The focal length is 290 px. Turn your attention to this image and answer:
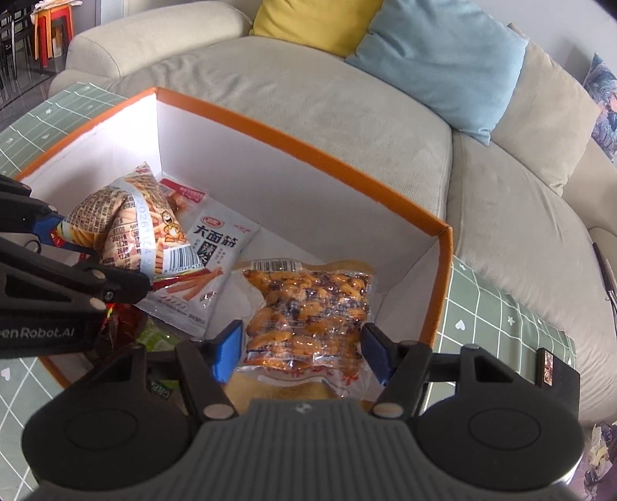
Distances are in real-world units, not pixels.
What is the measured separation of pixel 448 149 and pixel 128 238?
61.8 centimetres

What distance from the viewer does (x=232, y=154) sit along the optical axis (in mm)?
235

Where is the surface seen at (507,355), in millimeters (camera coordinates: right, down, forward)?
(255, 120, 283)

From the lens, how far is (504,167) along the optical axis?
55.5 centimetres

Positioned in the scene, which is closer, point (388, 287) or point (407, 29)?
point (388, 287)

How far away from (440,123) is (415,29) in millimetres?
272

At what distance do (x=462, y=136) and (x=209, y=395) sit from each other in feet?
2.482

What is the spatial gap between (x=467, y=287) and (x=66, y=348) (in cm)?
38.4

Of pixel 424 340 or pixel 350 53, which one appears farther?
pixel 350 53

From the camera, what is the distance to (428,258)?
207 millimetres

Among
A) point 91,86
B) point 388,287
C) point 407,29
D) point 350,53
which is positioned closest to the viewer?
point 388,287

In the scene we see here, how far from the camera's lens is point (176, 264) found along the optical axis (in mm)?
153

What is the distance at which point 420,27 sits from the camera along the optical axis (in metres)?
0.514

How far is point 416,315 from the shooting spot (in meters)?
0.176

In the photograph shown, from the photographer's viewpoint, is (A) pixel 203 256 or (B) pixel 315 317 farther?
(A) pixel 203 256

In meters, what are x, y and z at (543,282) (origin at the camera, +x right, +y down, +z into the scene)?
(0.428, 0.040, 0.385)

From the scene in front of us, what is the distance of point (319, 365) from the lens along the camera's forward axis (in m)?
0.123

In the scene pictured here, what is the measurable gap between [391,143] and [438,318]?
39.3cm

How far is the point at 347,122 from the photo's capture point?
1.472 ft

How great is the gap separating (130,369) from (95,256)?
0.091 meters

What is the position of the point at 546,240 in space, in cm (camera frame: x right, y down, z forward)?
(50.1, -4.1, 44.3)

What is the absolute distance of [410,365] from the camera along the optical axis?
76 mm

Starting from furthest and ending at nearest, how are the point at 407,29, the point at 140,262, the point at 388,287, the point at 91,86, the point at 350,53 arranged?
the point at 350,53
the point at 407,29
the point at 91,86
the point at 388,287
the point at 140,262
